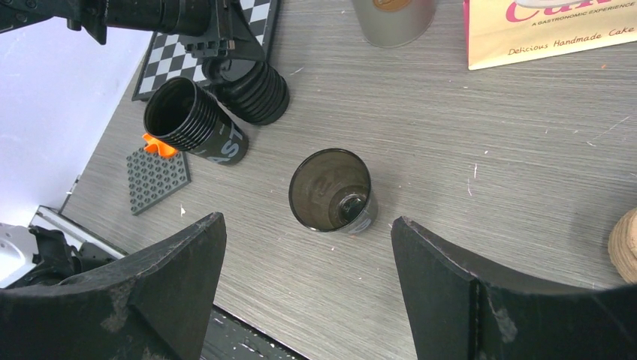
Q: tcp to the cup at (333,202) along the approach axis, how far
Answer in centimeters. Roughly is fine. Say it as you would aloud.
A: sixteen centimetres
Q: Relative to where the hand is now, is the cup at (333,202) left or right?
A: right
